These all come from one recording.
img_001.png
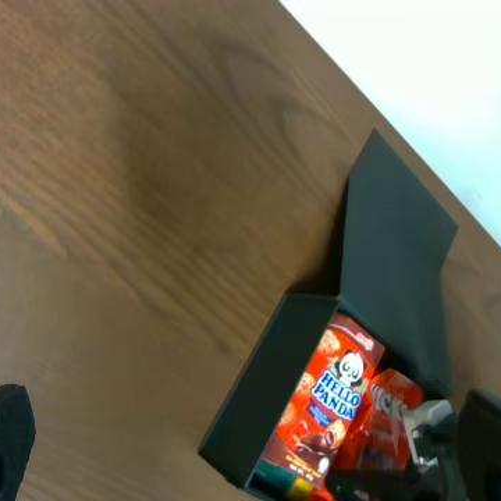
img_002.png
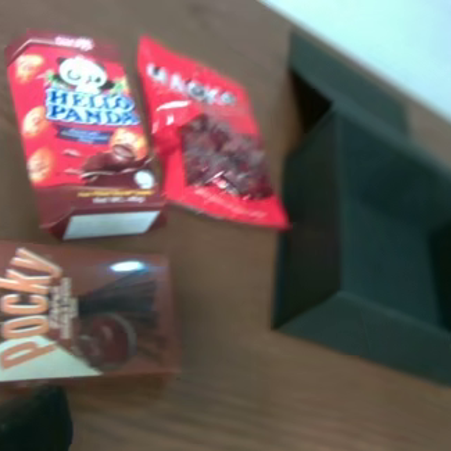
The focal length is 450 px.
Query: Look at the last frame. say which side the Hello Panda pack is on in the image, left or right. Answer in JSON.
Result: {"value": "left"}
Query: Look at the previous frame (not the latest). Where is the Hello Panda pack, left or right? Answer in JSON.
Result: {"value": "right"}
